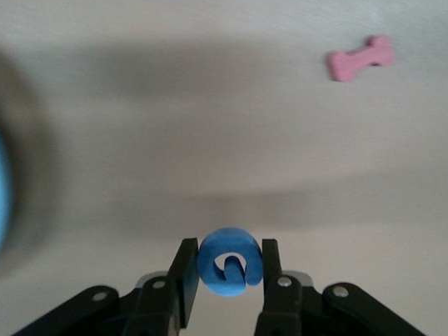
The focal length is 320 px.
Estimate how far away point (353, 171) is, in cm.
19.7
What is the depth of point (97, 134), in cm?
18.9
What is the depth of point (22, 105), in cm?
18.3
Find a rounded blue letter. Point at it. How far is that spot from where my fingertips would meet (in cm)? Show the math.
Where the fingertips would meet: at (229, 254), depth ≈ 16.4 cm
Rounded blue letter: at (226, 261), depth ≈ 14.7 cm
Ahead = object depth - fingertip depth = 14.7 - 16.4 = -1.7 cm
Right of the fingertips ≈ 0.0 cm
Down from the fingertips ≈ -0.3 cm
Distance = sqrt(ahead^2 + right^2 + down^2) = sqrt((-1.7)^2 + 0.0^2 + (-0.3)^2) = 1.7 cm
